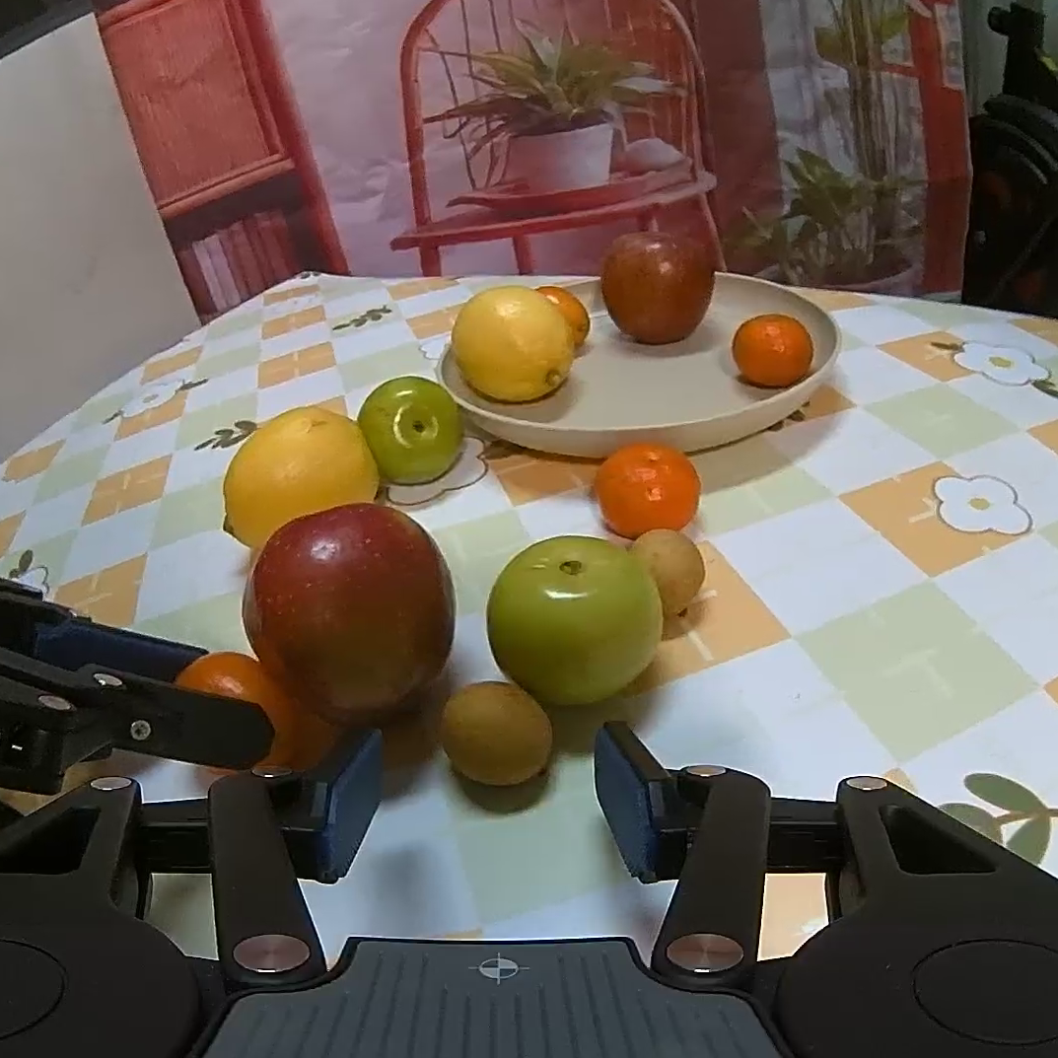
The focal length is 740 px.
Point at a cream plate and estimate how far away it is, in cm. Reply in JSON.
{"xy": [673, 393], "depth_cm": 32.9}
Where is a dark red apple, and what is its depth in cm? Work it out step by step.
Location: (351, 590)
Opposite edges: (280, 528), (430, 685)
Size in the image = √((430 - 280)² + (685 - 528)²) = 217 px
Actual size ≈ 5.6 cm
Distance = focal length · actual size / size in the image = 740 · 5.6 / 217 = 19.1 cm
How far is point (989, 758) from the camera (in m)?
0.15
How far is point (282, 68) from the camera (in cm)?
72.0
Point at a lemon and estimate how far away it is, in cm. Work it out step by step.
Location: (510, 331)
Opposite edges: (452, 344), (574, 344)
Size in the image = 574 - 452 = 122 px
Actual size ≈ 5.7 cm
Distance = focal length · actual size / size in the image = 740 · 5.7 / 122 = 34.6 cm
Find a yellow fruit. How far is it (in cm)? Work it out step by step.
Location: (307, 460)
Opposite edges: (224, 502), (365, 439)
Size in the image = √((365 - 224)² + (502 - 439)²) = 154 px
Actual size ≈ 5.9 cm
Distance = focal length · actual size / size in the image = 740 · 5.9 / 154 = 28.4 cm
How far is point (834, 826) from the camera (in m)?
0.08
